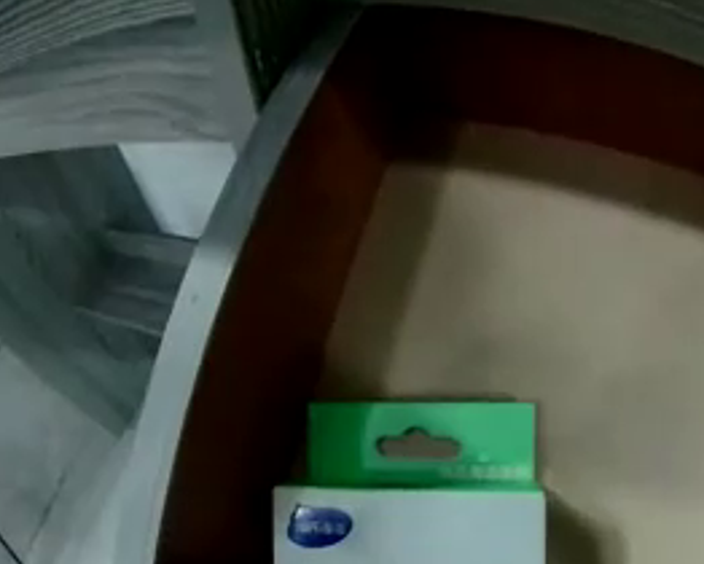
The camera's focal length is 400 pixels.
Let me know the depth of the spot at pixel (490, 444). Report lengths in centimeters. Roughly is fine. It's about 9 cm away.
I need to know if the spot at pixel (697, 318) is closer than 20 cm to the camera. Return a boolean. true
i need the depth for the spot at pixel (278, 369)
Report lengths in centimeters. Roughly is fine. That's 11 cm.
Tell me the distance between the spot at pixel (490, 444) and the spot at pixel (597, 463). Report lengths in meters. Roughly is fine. My estimate is 0.04 m.
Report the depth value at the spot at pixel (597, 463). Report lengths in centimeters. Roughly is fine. Somewhere near 10 cm.
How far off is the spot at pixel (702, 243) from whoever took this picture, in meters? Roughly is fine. Somewhere near 0.11 m.
